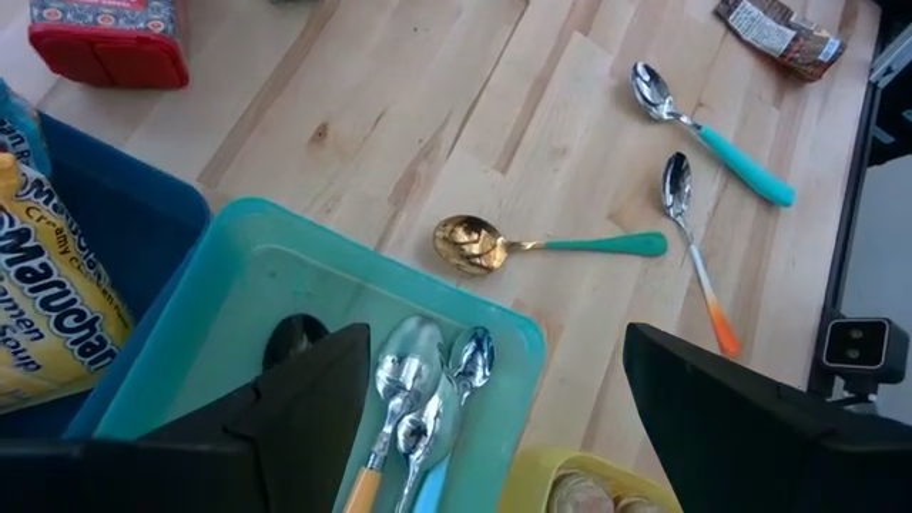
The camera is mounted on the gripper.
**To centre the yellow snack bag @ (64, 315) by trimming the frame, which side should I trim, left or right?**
right

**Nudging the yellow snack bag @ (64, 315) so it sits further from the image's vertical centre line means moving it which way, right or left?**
left

